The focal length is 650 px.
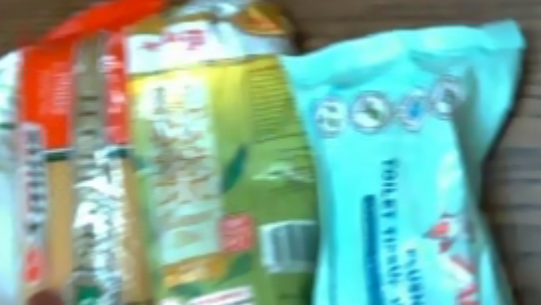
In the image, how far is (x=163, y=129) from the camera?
0.805ft

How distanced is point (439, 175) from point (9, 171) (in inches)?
8.70

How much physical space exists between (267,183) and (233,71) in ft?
0.142

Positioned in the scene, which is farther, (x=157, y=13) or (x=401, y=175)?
(x=157, y=13)

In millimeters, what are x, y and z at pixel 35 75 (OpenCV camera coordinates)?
(-107, -35, 295)

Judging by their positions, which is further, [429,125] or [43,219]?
[43,219]

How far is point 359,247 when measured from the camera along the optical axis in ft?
0.683

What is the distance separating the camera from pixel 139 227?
27.3 centimetres

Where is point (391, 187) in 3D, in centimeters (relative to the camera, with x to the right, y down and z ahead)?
(3.8, 1.1, 20.4)

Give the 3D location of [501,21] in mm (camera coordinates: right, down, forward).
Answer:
(78, -44, 223)

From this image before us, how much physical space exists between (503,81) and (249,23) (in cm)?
9.4

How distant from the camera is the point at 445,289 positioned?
0.637ft

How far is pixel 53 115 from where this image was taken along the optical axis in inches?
11.27

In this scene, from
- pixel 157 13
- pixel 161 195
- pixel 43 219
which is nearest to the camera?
pixel 161 195

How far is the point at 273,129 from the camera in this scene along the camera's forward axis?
0.240 meters

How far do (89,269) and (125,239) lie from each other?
0.021m

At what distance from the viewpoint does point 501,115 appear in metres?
0.207

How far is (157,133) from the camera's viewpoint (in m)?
0.246

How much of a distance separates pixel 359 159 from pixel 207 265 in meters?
0.066

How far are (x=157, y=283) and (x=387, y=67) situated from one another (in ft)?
0.372

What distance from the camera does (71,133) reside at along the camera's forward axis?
0.921 feet

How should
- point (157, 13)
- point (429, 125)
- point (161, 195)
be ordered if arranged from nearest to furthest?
point (429, 125), point (161, 195), point (157, 13)

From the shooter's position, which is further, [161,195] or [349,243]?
[161,195]
